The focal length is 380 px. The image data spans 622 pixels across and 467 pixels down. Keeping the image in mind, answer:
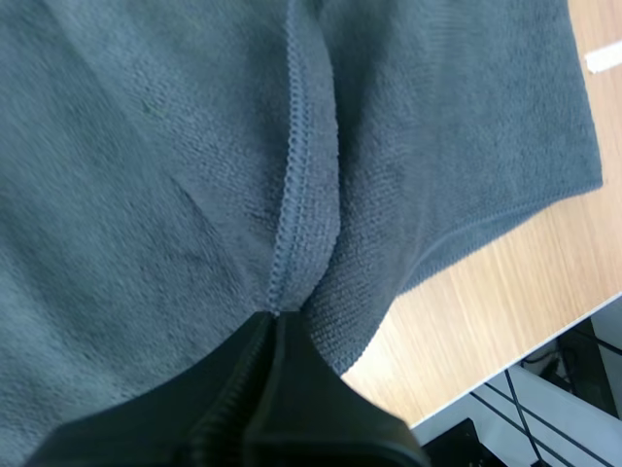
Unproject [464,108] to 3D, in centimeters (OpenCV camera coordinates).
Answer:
(7.7, -6.4, 19.7)

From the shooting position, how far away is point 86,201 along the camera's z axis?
0.502 feet

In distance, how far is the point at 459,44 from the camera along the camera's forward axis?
0.627 ft

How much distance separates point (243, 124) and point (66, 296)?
0.10m

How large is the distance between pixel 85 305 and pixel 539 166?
23.6 centimetres

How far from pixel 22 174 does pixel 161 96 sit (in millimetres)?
62

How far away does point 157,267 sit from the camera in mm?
160

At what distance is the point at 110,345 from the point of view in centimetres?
15.5

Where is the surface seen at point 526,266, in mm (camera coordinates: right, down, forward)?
(121, 20, 218)

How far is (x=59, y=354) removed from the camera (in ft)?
0.49

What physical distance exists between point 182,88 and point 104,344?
109mm

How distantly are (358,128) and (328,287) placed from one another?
0.236 ft

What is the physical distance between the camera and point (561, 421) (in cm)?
65.6

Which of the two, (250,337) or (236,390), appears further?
(250,337)

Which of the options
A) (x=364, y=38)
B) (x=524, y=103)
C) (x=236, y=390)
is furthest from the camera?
(x=524, y=103)

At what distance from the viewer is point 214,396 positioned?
0.07 metres

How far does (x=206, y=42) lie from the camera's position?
0.507 feet

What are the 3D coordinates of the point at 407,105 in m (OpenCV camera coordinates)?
(0.042, -0.059, 0.177)

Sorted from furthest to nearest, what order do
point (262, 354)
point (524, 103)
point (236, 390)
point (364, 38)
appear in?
1. point (524, 103)
2. point (364, 38)
3. point (262, 354)
4. point (236, 390)

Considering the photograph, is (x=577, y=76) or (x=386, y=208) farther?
(x=577, y=76)

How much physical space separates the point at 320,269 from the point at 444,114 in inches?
4.20

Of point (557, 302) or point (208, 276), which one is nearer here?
point (208, 276)

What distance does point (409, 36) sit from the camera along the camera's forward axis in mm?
176
